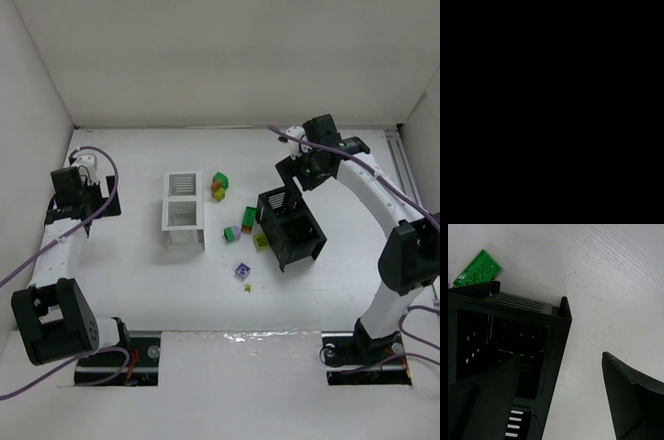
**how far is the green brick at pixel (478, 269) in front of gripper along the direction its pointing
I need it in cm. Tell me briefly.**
It's 13.6 centimeters.

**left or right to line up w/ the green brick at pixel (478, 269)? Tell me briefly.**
Left, that's it.

